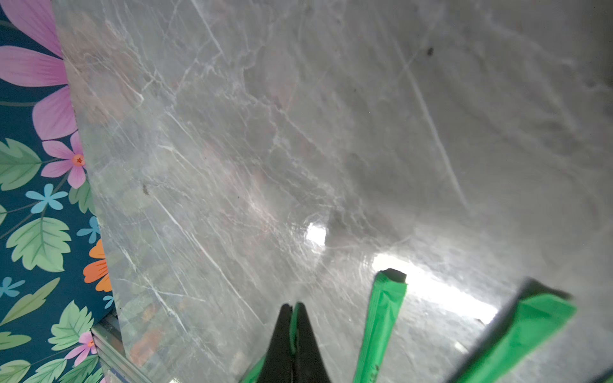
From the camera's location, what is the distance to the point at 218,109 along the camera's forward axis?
114mm

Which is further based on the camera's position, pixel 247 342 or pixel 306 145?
pixel 247 342

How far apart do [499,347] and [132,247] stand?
10.34 inches

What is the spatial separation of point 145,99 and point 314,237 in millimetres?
131

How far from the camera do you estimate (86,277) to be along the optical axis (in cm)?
30.7

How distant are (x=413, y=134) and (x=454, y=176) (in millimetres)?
21

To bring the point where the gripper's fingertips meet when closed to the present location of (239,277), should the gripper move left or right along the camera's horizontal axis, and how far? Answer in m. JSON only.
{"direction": "left", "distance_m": 0.040}

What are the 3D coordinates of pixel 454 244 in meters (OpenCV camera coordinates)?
(0.064, 0.020, 0.087)

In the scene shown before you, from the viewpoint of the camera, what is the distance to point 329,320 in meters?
0.13

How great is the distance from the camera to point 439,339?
10.3 centimetres

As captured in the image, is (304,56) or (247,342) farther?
(247,342)

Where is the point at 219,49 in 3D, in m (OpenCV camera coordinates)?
(-0.037, -0.064, 0.103)

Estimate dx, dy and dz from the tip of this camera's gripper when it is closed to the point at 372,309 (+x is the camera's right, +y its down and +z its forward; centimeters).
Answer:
(3.9, 0.7, 1.7)

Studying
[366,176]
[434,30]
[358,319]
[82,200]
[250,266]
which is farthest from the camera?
[82,200]

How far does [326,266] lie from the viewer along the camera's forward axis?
0.381 ft

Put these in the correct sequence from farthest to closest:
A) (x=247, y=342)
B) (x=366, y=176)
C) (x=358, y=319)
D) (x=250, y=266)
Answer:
(x=247, y=342) → (x=250, y=266) → (x=358, y=319) → (x=366, y=176)

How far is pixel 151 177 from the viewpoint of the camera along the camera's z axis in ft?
0.51

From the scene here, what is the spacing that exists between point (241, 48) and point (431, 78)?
80mm

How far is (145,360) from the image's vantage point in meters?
0.28

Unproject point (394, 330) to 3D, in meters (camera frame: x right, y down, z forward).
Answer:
(0.051, 0.067, 0.111)

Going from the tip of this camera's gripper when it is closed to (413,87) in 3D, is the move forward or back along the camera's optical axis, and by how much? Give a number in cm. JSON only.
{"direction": "back", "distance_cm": 1.8}

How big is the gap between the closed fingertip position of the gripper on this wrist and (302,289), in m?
0.03

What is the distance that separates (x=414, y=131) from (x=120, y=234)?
0.25 meters

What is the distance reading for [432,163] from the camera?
82mm

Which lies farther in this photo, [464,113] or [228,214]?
[228,214]

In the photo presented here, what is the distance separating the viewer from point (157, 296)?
0.688 feet

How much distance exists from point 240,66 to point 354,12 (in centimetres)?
5.4
